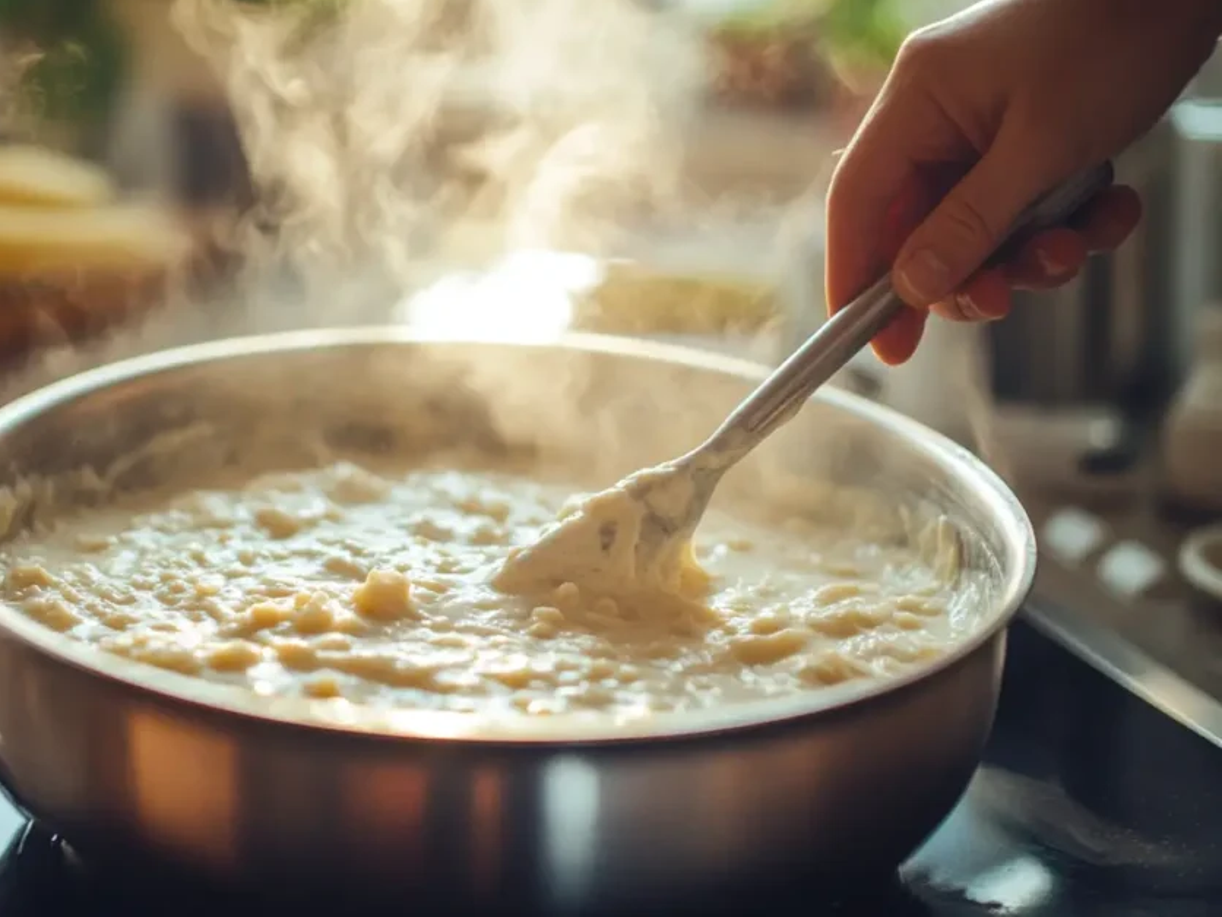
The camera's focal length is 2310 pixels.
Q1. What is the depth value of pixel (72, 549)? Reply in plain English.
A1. I'd say 25.9 inches.

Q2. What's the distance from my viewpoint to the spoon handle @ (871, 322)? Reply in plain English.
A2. Somewhere near 23.6 inches.

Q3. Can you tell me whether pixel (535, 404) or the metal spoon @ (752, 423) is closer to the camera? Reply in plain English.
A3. It looks like the metal spoon @ (752, 423) is nearer.

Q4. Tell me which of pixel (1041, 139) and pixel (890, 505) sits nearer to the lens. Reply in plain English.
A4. Pixel (1041, 139) is closest.

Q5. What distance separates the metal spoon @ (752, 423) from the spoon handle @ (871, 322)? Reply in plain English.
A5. roughly 1.6 inches

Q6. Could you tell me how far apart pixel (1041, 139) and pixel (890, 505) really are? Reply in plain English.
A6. The distance is about 5.7 inches.

